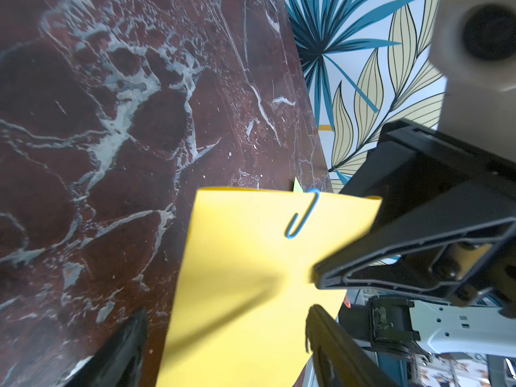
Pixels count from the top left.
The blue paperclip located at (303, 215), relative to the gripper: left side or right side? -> right
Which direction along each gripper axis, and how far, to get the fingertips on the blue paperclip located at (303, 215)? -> right 30 mm, up 39 mm and forward 12 mm
